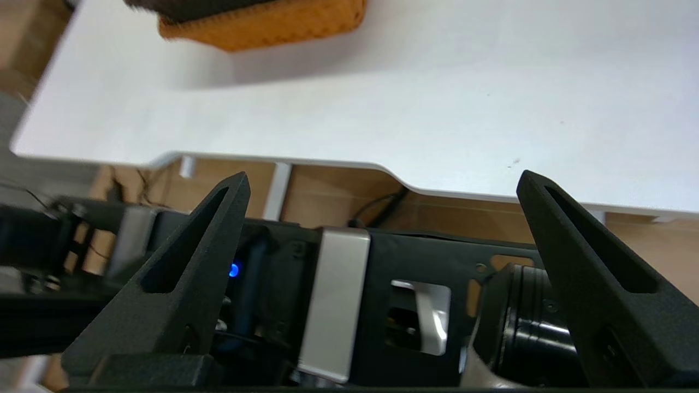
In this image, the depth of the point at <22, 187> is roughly 168 centimeters.
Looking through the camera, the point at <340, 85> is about 44 centimeters away.
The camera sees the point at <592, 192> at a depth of 30 centimeters.
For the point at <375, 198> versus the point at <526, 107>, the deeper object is the point at <375, 198>.
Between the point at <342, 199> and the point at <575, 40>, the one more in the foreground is the point at <575, 40>.
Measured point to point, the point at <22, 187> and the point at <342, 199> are 165 centimeters apart.
